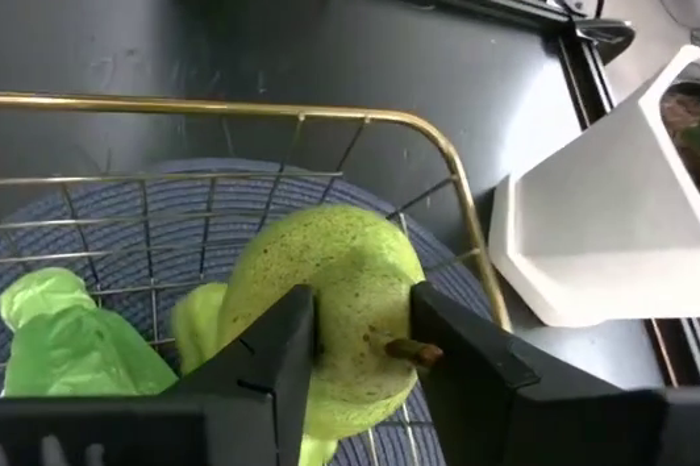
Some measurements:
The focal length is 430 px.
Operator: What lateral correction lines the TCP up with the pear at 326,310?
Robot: With respect to the gripper tips, the lateral displacement of the pear at 326,310 is 0.4 in left.
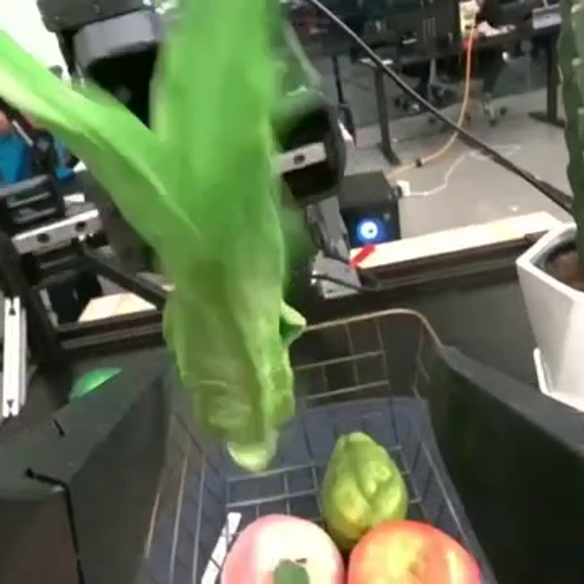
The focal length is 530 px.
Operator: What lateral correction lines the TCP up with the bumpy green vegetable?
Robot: With respect to the gripper tips, the lateral displacement of the bumpy green vegetable is 2.2 in right.
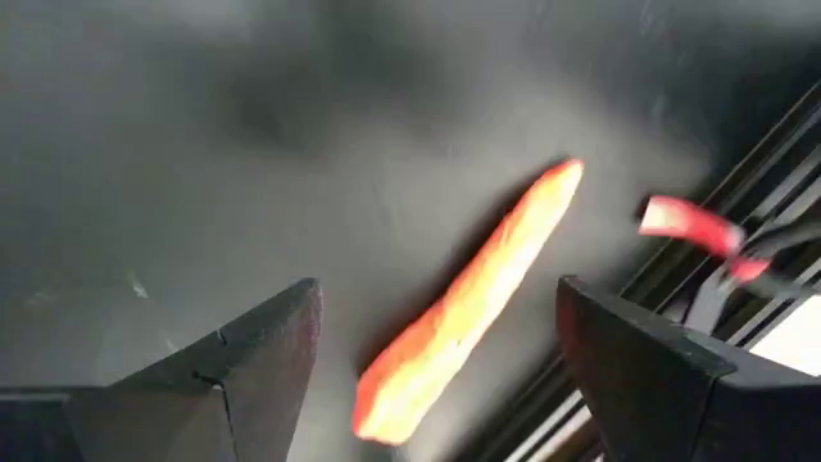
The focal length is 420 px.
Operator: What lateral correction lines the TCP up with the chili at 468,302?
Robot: With respect to the gripper tips, the lateral displacement of the chili at 468,302 is 0.6 in right.
